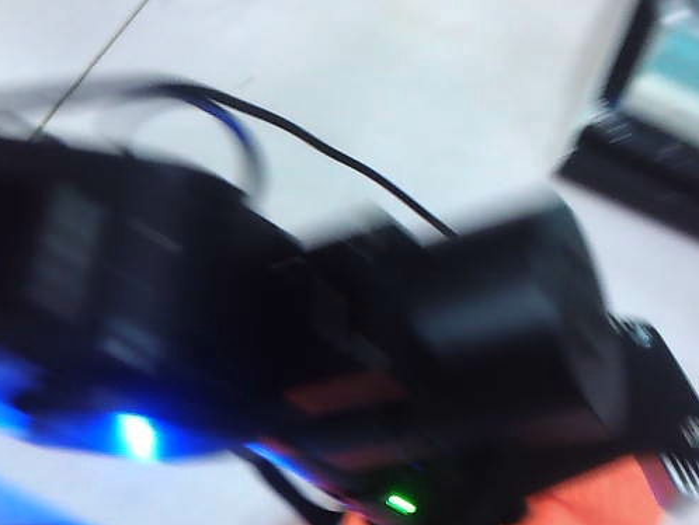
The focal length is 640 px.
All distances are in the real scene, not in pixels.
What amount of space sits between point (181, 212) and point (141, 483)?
0.27 meters

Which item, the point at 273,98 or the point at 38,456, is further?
the point at 273,98

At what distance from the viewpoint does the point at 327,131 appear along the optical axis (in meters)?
0.45

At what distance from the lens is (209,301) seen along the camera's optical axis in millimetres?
130

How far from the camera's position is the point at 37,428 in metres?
0.12

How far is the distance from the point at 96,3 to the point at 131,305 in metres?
0.44

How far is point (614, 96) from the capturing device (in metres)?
0.42

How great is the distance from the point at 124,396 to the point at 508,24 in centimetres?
47.0

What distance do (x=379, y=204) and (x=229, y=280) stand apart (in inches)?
11.93

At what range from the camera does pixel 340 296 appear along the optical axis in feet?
0.50

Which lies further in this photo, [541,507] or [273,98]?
[273,98]

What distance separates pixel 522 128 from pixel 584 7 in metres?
0.13

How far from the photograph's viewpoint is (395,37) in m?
0.49

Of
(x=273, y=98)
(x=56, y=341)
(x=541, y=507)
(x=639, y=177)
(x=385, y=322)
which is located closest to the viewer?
(x=56, y=341)

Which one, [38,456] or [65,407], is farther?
[38,456]

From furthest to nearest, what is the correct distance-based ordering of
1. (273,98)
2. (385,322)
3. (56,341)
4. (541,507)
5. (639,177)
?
(273,98) > (639,177) > (541,507) > (385,322) > (56,341)

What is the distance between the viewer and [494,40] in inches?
19.50

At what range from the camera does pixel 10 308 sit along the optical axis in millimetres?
113

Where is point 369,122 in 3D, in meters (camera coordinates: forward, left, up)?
(0.459, -0.015, 0.099)

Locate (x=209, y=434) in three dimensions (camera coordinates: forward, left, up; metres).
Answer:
(0.130, 0.028, -0.035)

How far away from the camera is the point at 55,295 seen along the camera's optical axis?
113 mm

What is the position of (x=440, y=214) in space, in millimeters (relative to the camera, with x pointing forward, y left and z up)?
(433, -62, 33)

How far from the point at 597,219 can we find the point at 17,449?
38.8cm
